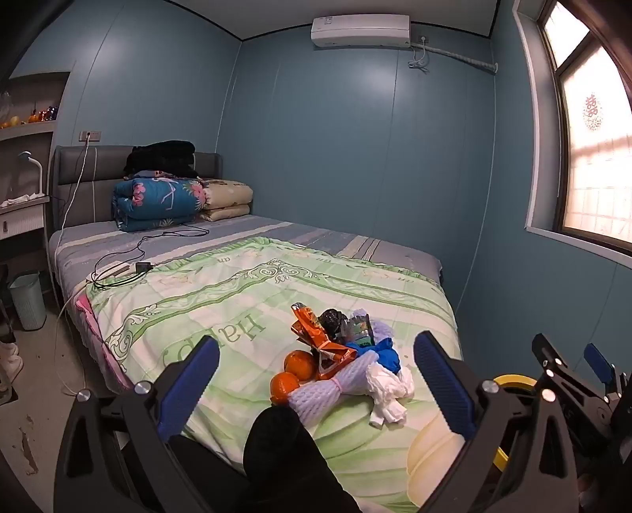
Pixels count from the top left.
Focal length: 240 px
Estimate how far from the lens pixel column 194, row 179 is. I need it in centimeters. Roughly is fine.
About 158 centimeters from the camera.
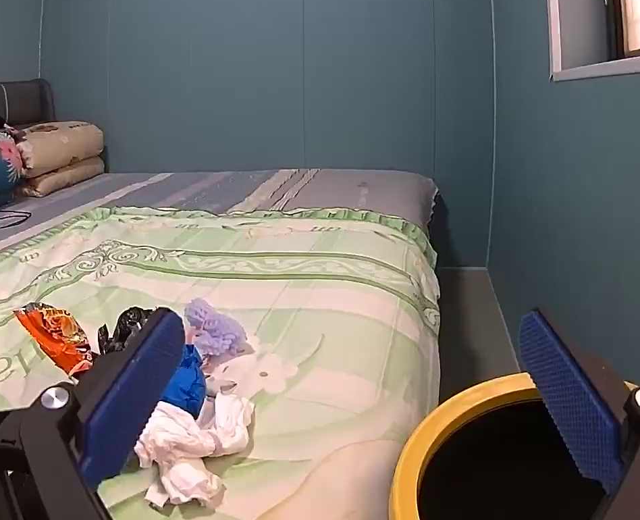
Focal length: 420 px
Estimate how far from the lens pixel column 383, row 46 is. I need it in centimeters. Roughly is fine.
About 163 centimeters from the camera.
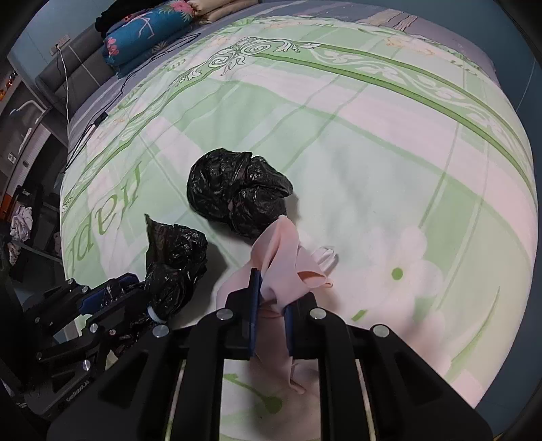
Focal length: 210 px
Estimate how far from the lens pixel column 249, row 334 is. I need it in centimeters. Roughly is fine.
About 7 centimeters from the camera.
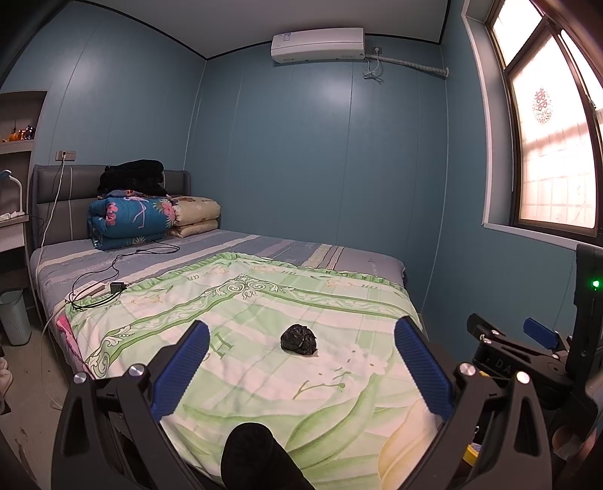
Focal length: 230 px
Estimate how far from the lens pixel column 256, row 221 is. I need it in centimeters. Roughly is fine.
About 219 centimeters from the camera.
